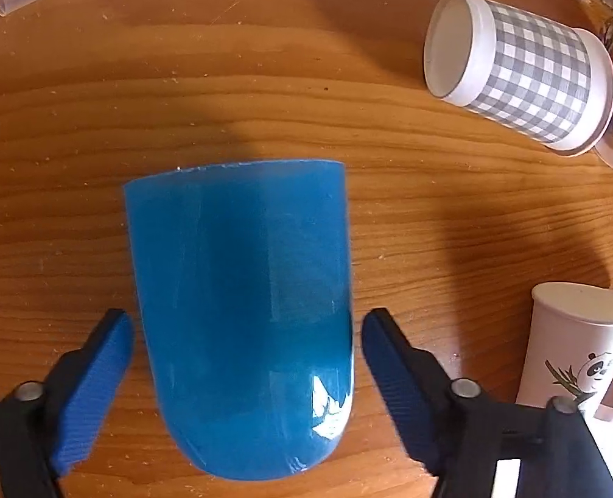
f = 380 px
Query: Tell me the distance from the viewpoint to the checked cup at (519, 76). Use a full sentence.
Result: The distance from the camera to the checked cup at (519, 76) is 124mm.
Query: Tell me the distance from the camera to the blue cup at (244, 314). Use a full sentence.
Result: From the viewpoint of this photo, the blue cup at (244, 314) is 94mm away.
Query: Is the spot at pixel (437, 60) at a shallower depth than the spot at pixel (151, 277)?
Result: No.
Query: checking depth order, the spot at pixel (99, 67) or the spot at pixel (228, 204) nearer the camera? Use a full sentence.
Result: Between the spot at pixel (99, 67) and the spot at pixel (228, 204), the lens is nearest to the spot at pixel (228, 204).
